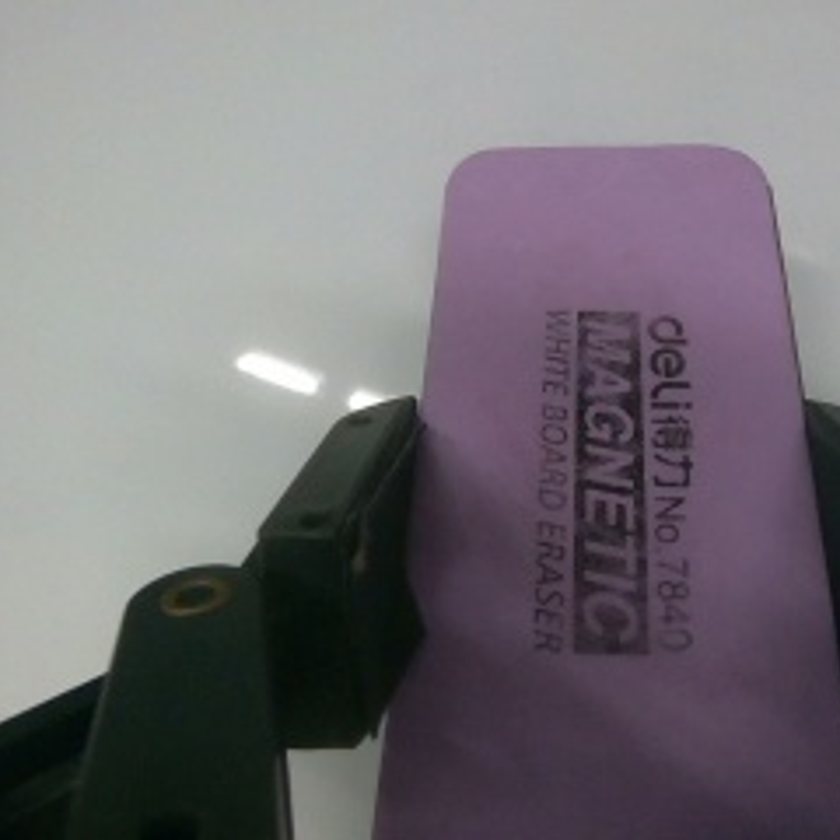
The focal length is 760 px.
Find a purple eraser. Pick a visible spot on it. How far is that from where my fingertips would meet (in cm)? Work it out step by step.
Where the fingertips would meet: pixel (591, 464), depth ≈ 11.2 cm
Purple eraser: pixel (621, 698), depth ≈ 7.4 cm
Forward = object depth - fingertip depth = 7.4 - 11.2 = -3.8 cm
Right of the fingertips ≈ 0.0 cm
Down from the fingertips ≈ 2.0 cm
Straight-line distance = √(forward² + right² + down²) = √((-3.8)² + 0.0² + 2.0²) = 4.3 cm
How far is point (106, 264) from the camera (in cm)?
16.4
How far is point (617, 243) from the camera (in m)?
0.10
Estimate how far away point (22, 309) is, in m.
0.16
